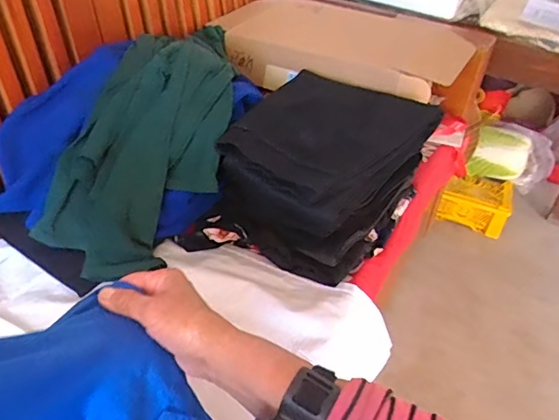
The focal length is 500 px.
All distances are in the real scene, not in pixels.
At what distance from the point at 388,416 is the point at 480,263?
3.280 feet

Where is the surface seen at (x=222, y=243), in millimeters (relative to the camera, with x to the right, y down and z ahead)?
(-84, 49, 732)

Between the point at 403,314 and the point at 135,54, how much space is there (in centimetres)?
74.4

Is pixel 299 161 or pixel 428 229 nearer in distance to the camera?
pixel 299 161

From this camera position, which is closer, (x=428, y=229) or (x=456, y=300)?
(x=456, y=300)

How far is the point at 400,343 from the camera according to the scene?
41.74 inches

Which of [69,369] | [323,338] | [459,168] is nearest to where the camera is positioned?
[69,369]

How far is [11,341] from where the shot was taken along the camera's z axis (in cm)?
35.1

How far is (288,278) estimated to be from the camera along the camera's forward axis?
2.325 ft

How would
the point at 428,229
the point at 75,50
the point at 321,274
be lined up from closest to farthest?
the point at 321,274 < the point at 75,50 < the point at 428,229

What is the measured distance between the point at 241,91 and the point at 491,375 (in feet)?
2.581

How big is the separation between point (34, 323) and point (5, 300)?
0.192ft

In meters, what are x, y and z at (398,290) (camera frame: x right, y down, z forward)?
(0.260, 0.177, 1.095)

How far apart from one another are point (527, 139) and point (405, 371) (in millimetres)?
799

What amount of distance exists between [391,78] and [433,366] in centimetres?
60.1

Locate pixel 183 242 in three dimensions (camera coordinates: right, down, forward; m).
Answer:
(-0.142, 0.049, 0.742)

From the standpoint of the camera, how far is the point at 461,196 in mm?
1421

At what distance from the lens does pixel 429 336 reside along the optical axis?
1.070 m

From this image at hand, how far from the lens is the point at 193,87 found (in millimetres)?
682

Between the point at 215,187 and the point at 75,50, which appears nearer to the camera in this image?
the point at 215,187

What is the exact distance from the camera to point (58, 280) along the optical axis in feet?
2.199

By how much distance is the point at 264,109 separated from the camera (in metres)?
0.730

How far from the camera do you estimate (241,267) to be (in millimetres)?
707
